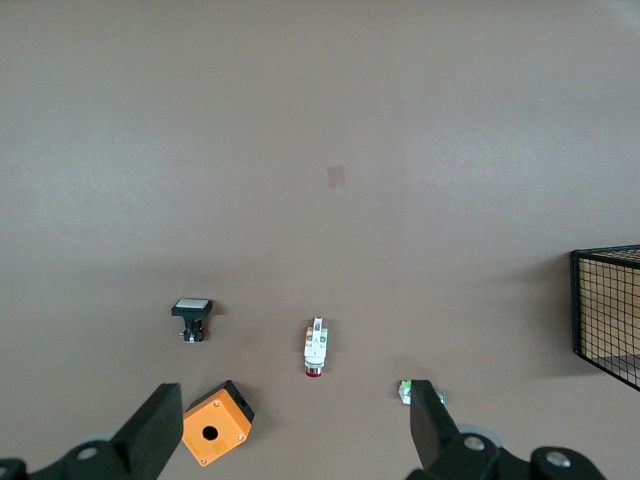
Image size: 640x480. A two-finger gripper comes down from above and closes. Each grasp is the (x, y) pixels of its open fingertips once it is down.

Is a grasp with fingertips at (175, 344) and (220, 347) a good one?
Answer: No

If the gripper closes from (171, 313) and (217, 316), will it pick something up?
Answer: Yes

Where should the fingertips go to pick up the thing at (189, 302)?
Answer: [[187, 345], [195, 293]]

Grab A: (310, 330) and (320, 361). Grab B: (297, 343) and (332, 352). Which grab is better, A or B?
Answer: B

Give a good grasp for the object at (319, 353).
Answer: [[298, 345], [332, 347]]

